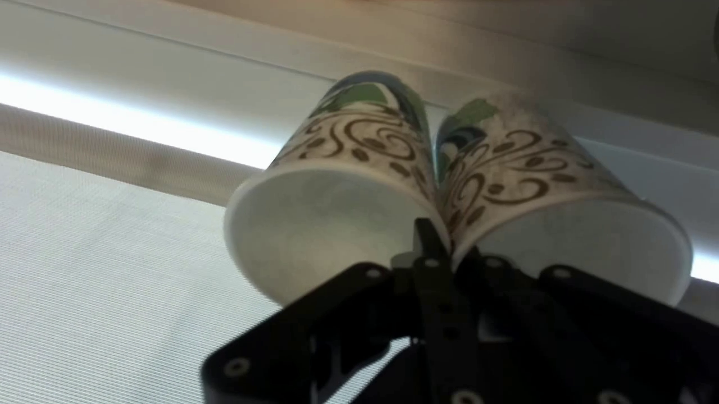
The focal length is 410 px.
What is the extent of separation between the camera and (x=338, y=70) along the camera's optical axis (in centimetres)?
24.0

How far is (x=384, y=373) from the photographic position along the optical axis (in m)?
0.086

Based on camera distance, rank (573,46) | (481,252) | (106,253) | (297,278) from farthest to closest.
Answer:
(573,46), (106,253), (297,278), (481,252)

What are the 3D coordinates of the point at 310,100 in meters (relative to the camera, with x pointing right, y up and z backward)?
(-0.032, 0.064, -0.258)

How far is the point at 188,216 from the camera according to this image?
0.752ft

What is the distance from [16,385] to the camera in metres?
0.152

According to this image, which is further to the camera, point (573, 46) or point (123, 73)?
point (573, 46)

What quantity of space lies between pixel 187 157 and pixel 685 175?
30.1 cm

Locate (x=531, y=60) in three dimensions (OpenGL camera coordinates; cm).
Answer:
(11.0, 9.2, -26.7)

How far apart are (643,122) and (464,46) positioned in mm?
112

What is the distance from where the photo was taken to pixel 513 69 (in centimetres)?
24.9

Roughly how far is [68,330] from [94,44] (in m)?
0.181

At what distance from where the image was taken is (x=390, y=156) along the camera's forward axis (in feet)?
0.497

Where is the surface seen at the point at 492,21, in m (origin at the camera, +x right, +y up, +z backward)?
(0.094, 0.131, -0.297)

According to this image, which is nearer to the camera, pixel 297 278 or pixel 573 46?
pixel 297 278

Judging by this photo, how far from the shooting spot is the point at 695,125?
0.745ft

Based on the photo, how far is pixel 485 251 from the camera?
14.3cm

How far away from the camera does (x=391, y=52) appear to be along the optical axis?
23.5cm

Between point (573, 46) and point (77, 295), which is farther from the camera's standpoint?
point (573, 46)

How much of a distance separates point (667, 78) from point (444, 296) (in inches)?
11.25

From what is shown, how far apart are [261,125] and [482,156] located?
0.160m

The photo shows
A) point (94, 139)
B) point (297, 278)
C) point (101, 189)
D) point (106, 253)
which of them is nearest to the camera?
point (297, 278)

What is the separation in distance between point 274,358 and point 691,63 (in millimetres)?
348
